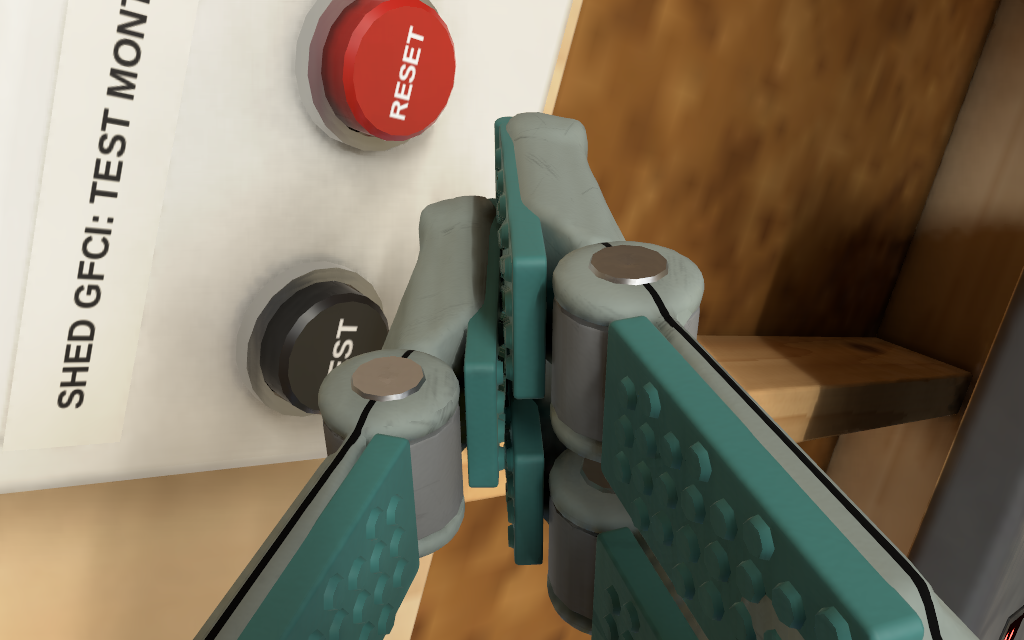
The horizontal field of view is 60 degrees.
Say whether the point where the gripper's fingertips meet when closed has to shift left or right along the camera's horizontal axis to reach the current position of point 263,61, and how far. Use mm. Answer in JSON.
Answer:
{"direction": "left", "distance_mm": 39}

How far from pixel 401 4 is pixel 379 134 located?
2.2cm

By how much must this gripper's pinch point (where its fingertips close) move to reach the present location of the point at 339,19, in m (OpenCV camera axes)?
(-0.027, -0.046, 0.017)

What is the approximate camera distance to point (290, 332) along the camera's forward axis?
15.5 centimetres

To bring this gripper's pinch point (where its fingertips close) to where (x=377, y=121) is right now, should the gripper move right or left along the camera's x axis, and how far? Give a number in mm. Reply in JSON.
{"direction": "left", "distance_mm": 21}

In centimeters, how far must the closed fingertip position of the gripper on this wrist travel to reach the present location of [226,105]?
5.6

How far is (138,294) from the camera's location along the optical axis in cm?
14.4

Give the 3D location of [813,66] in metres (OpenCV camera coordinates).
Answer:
(0.194, -0.163, 0.573)

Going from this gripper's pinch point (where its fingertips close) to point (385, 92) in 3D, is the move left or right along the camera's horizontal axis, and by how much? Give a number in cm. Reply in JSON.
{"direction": "left", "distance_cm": 2.0}

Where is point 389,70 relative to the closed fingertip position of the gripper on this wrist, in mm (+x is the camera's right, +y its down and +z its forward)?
(-19, -38, 19)

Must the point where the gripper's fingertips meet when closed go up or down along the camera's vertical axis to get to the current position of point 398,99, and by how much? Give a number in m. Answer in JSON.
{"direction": "up", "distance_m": 0.034}

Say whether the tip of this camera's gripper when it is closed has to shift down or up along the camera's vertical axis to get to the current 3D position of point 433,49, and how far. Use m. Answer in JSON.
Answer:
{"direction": "up", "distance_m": 0.043}

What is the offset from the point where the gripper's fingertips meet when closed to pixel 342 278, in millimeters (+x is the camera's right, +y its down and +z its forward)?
(-30, -4, 36)

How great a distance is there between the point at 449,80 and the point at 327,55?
2.2 centimetres

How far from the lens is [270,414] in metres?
0.171

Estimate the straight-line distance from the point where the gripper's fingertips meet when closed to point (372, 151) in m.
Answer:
0.051

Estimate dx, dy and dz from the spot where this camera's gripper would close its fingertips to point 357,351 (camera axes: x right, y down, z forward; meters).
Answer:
(-0.027, 0.009, 0.035)

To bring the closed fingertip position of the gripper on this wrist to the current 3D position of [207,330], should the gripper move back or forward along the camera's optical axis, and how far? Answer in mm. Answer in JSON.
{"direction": "forward", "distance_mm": 25}

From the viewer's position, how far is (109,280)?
5.49 inches

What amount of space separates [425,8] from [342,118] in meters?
0.023
